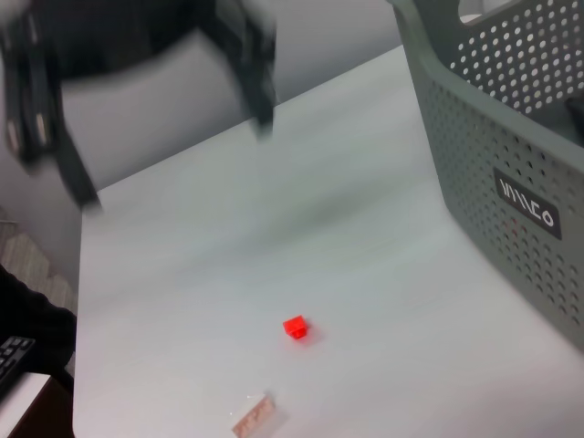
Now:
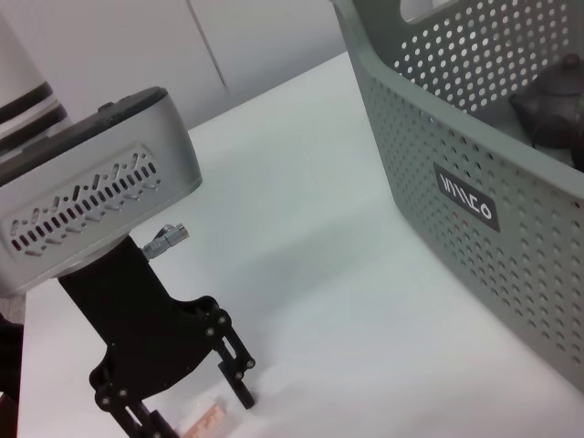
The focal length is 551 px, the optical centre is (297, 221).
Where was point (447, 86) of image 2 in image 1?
[502, 87]
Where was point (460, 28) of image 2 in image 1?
[517, 30]
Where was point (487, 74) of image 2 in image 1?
[543, 76]
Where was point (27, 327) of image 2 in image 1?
[80, 316]
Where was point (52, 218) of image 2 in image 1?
moved
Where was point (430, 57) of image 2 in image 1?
[486, 59]
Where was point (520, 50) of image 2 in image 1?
[578, 53]
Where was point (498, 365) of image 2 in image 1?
[551, 372]
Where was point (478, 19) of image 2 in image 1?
[536, 21]
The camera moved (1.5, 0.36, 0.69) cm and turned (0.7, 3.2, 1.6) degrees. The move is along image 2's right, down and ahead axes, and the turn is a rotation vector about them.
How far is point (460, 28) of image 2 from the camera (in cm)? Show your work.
In image 1: (517, 30)
Lens distortion: small
Without the rotation = (517, 30) rotated by (-0.7, -3.2, -1.6) degrees = (476, 36)
Shift in x = 476 - 460 = 16 px
Pixels from centre = 476 - 297 = 179 px
Depth = (focal length * move right - pixels from centre * move ahead) / shift = (551 * 1.5 - 179 * 0.69) / 16 = (826.5 - 123.51) / 16 = 702.99 / 16 = 43.9 cm
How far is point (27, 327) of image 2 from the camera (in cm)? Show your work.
In image 1: (80, 316)
Lens distortion: small
Without the rotation = (80, 316) rotated by (-0.7, -3.2, -1.6) degrees = (46, 332)
Shift in x = 46 - 27 = 19 px
Pixels from centre = 46 - 297 = -251 px
Depth = (focal length * move right - pixels from centre * move ahead) / shift = (551 * 1.5 - (-251) * 0.69) / 19 = (826.5 - (-173.19)) / 19 = 999.69 / 19 = 52.6 cm
